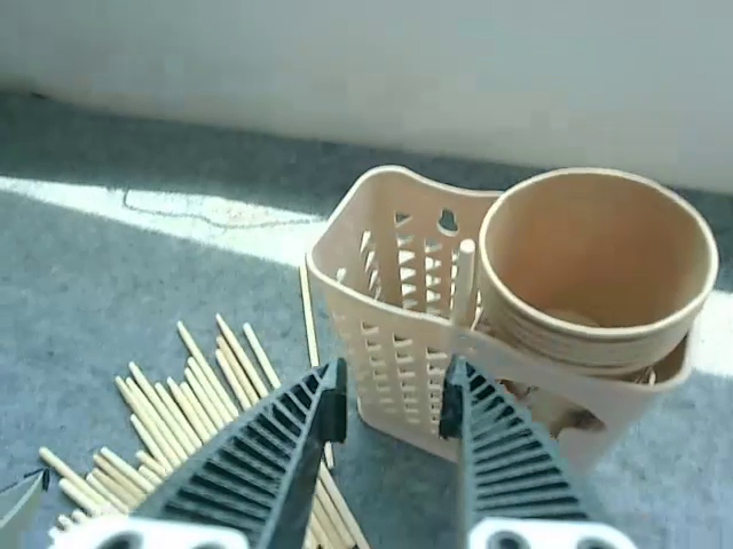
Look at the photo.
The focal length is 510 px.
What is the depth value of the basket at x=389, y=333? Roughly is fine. Maybe 22 centimeters.
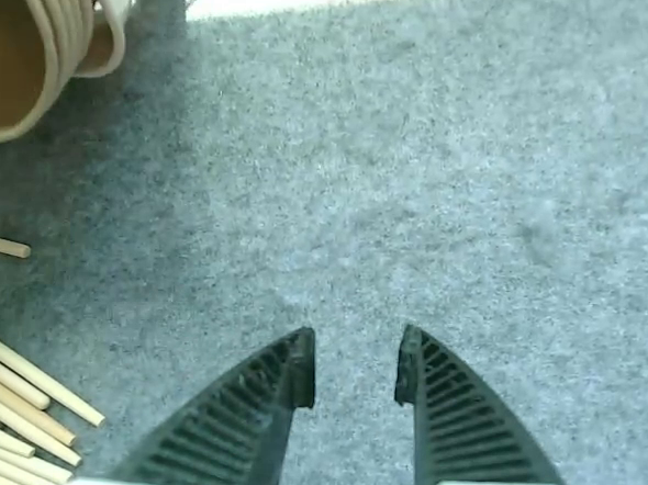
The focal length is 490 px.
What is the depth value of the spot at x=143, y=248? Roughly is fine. Maybe 22 centimeters.
